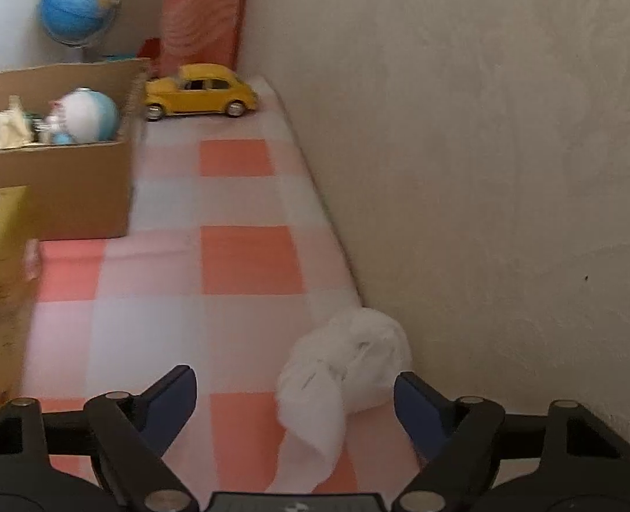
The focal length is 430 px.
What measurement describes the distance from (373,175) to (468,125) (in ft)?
0.273

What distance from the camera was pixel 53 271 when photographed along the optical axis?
206mm

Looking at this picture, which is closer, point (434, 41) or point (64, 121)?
point (434, 41)

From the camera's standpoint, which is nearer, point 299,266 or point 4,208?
point 4,208

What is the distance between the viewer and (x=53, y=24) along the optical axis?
2.538ft

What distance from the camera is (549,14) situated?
0.334 ft

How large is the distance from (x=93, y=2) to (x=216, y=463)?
1.030 meters

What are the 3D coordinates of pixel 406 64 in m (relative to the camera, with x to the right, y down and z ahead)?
(0.044, -0.091, 0.189)

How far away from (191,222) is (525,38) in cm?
20.7

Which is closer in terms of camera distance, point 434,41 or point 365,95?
point 434,41

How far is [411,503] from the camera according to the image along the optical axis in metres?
0.055

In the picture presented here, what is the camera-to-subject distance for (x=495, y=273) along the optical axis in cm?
13.7

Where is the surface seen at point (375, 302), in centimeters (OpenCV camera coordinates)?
(3.2, 2.4, 22.4)

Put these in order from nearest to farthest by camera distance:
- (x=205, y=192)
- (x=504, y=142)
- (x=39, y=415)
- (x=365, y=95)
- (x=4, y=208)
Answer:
1. (x=39, y=415)
2. (x=504, y=142)
3. (x=4, y=208)
4. (x=365, y=95)
5. (x=205, y=192)

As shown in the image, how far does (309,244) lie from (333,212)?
3.4cm

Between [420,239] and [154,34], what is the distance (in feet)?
3.791

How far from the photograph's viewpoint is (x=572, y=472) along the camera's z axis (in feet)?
0.187

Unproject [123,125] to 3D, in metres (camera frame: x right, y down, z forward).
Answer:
(-0.101, -0.071, 0.208)

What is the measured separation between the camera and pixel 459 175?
156 mm

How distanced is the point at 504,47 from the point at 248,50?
2.006ft

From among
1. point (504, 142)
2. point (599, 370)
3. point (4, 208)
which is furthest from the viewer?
point (4, 208)

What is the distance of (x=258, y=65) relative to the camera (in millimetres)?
561

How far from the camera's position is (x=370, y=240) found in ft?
0.758
